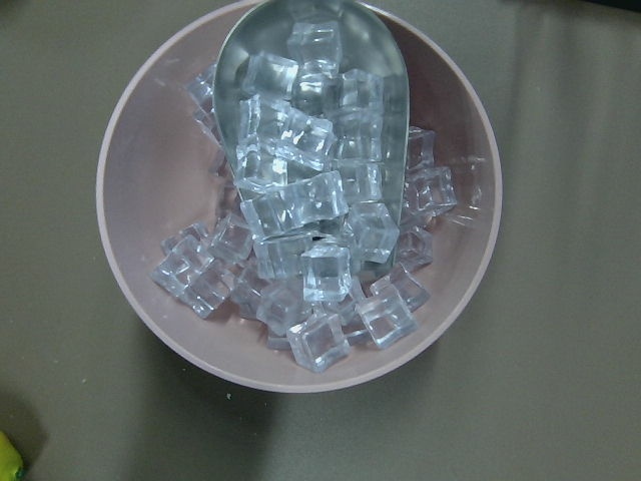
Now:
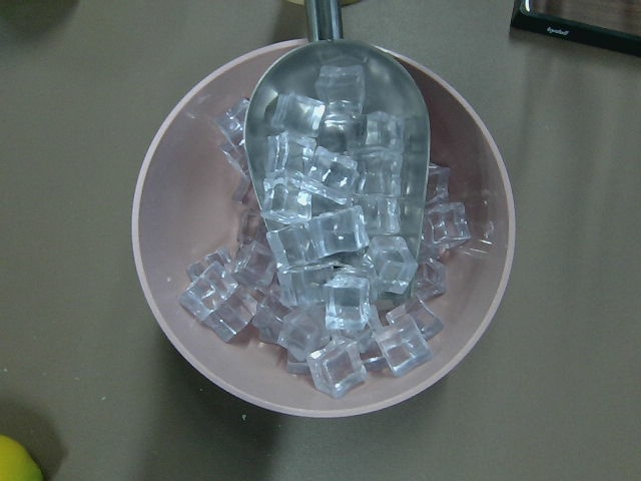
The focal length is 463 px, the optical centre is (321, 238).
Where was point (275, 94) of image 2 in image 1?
[246, 55]
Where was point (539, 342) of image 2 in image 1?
[531, 312]
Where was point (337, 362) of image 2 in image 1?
[317, 335]
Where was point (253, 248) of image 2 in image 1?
[229, 220]
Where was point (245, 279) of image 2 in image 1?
[223, 253]
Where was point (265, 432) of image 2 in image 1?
[252, 411]
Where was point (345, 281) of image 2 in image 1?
[324, 250]
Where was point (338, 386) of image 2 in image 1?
[319, 360]
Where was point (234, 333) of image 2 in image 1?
[212, 309]
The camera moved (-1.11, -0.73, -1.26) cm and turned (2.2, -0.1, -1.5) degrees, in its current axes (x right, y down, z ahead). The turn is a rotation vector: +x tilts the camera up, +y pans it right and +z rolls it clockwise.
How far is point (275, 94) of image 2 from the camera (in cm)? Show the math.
In image 1: (246, 55)
Lens distortion: small
With the camera's turn undone = (246, 55) rotated by (-2.2, 0.1, 1.5) degrees = (252, 73)
Parallax in x = 252 − 275 = -23 px
Pixels from centre = 252 − 321 = -69 px
Depth = (focal length × move right − pixels from centre × move ahead) / parallax = (463 × (-1.11) − (-69) × (-1.26)) / (-23) = (-513.93 − 86.94) / (-23) = -600.87 / (-23) = 26.1 cm
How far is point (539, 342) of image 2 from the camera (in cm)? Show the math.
In image 1: (531, 312)
Lens distortion: small
With the camera's turn undone = (531, 312) rotated by (-2.2, 0.1, 1.5) degrees = (531, 336)
Parallax in x = 531 − 539 = -8 px, too small to triangulate
Estimated depth ≈ 33.1 cm
